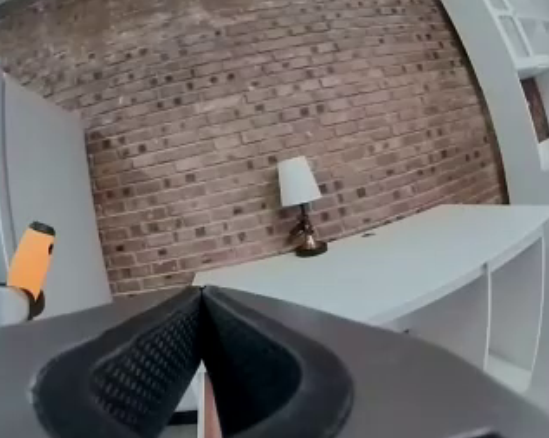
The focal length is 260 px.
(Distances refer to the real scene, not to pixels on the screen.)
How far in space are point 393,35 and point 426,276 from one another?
1289 mm

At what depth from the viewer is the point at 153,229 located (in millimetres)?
1071

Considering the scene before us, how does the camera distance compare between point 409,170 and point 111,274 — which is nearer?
point 111,274

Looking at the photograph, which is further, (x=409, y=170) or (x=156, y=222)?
(x=409, y=170)

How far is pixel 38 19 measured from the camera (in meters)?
0.79

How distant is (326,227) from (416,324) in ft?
1.95

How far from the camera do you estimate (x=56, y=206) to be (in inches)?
26.09

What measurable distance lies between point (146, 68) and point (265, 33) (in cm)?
62.5

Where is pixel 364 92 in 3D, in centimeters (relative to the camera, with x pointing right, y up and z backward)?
(47.5, 59.8, -121.7)

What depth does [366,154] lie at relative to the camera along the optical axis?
1241 mm

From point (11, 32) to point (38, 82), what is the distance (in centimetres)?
50.5

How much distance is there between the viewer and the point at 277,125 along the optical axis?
114.0 cm

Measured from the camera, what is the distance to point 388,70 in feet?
4.06

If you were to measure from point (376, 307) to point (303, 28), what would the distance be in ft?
4.11

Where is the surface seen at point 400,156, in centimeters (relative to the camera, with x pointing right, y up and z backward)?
(64.0, 28.3, -128.3)

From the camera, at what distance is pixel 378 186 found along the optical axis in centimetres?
126.8

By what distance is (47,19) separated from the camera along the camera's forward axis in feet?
2.64

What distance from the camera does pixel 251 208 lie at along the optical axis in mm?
1150

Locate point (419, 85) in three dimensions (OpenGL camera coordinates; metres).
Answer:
(0.832, 0.668, -1.285)

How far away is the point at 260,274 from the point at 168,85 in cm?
91.6

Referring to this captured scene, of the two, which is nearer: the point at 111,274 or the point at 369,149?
the point at 111,274
